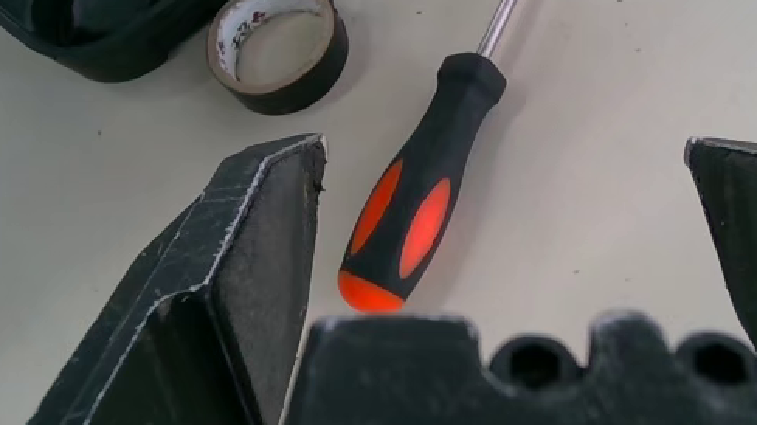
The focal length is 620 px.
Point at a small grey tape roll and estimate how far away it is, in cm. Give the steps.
Pixel: (278, 47)
Opposite edges: (215, 78), (339, 16)
Apparent span = sqrt((339 - 215)**2 + (78 - 16)**2) = 139 px
Actual span ~ 5.0 cm
Distance from the camera = focal length * actual span / apparent span = 620 * 5.0 / 139 = 22.3 cm
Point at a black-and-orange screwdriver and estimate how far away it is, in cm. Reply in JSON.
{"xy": [447, 143], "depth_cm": 20.1}
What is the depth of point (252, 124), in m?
0.23
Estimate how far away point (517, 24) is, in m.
0.24
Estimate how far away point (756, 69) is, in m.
0.22
